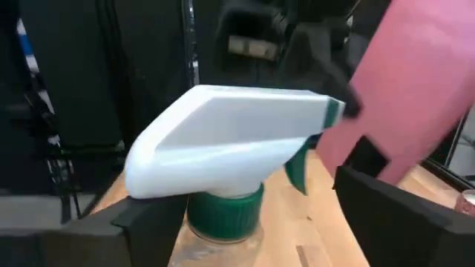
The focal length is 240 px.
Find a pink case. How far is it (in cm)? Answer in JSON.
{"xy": [413, 81], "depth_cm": 13.1}
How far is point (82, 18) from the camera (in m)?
0.539
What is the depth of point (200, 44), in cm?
129.4
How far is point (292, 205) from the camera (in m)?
0.466
